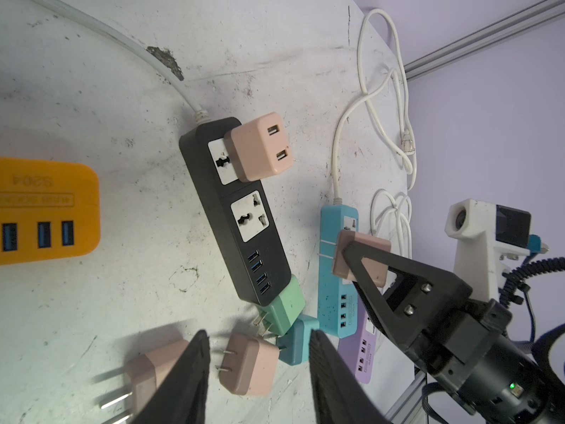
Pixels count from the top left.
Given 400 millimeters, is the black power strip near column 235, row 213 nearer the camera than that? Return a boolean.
true
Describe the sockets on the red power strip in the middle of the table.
The power strip in the middle of the table is black, not red, and its sockets are set in white panels.
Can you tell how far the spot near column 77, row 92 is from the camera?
approx. 148 millimeters
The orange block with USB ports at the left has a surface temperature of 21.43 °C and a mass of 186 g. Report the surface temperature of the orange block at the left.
The surface temperature of the orange block is 21.43 °C.
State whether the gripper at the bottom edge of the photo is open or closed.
Open
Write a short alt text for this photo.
Robot arms working with plugs and power strips
